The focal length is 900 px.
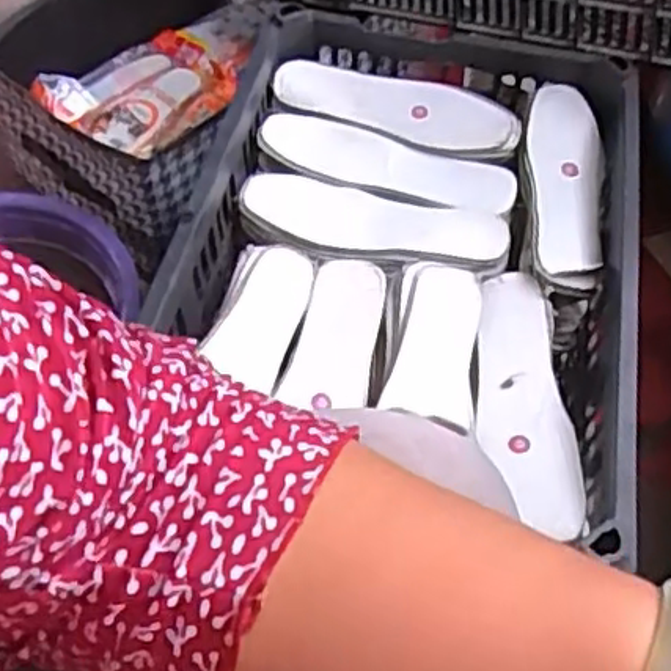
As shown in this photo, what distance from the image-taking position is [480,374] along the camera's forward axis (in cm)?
69.6

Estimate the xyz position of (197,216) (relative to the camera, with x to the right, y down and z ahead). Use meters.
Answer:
(-0.107, -0.095, 0.704)

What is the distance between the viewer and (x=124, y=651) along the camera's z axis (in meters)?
0.294

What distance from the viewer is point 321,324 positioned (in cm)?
74.1

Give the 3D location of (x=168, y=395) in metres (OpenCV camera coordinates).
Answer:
(-0.055, 0.019, 0.309)

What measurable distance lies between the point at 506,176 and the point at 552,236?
3.10 inches

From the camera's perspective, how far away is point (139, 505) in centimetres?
29.1

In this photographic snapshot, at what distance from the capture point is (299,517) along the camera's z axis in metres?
0.287

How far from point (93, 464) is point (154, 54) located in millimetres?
950

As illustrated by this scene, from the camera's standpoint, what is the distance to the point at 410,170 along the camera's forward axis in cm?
80.1

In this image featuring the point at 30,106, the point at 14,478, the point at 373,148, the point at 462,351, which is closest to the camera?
the point at 14,478

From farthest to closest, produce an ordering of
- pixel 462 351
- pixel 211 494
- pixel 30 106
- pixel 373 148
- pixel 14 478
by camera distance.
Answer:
pixel 30 106
pixel 373 148
pixel 462 351
pixel 211 494
pixel 14 478

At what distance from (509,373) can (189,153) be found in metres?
0.374

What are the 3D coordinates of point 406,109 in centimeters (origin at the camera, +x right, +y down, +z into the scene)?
(6.7, -21.2, 82.3)

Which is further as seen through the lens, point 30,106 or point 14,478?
point 30,106

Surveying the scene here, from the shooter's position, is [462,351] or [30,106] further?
[30,106]

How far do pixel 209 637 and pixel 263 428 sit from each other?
2.57 inches

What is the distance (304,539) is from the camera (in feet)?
0.925

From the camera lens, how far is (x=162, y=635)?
28.8cm

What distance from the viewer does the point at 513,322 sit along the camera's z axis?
0.708m

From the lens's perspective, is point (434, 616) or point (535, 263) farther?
point (535, 263)

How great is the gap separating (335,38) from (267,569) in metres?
0.675

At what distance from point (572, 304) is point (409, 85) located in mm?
264
